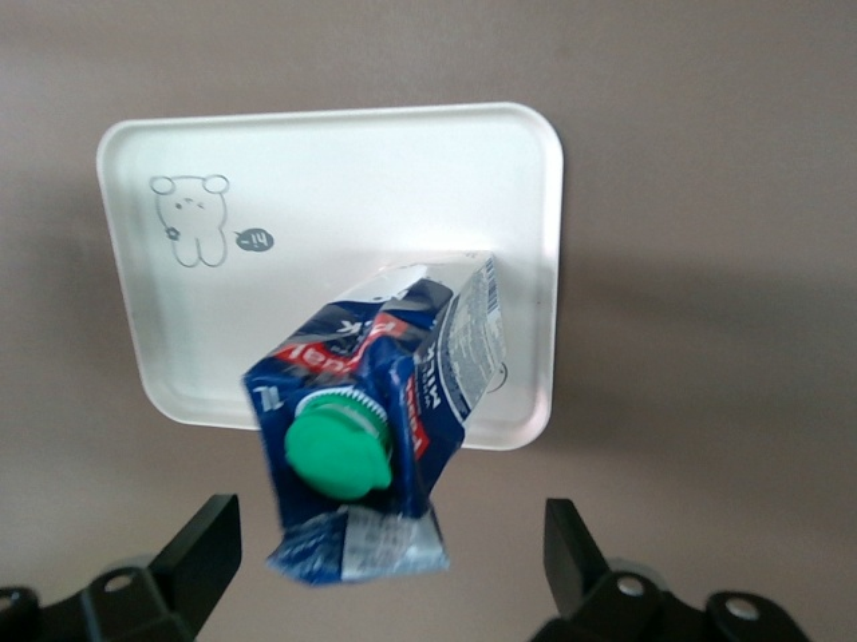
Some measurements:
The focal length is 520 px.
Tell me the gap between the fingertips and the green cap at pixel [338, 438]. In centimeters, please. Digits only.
3.6
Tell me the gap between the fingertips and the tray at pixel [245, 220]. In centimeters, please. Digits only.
25.7
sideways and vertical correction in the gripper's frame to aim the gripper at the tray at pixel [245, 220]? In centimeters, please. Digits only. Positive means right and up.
[-11.4, 10.7]
